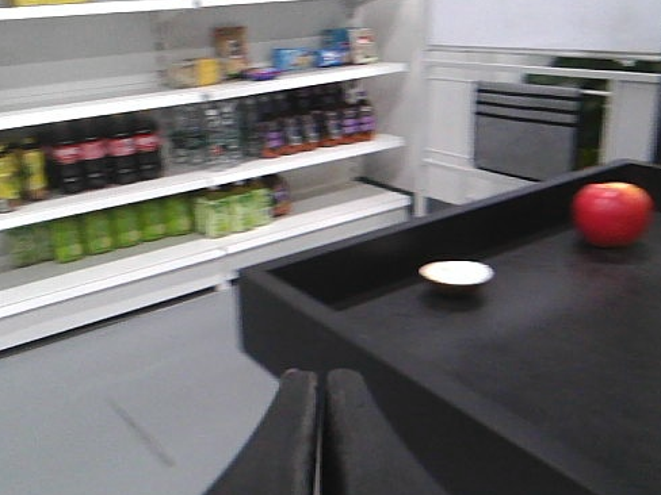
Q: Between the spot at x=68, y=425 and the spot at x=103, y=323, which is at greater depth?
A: the spot at x=103, y=323
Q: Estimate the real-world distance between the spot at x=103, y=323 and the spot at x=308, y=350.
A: about 1.85 m
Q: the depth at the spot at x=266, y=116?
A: about 2.61 m
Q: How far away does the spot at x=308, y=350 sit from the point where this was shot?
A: about 0.63 m
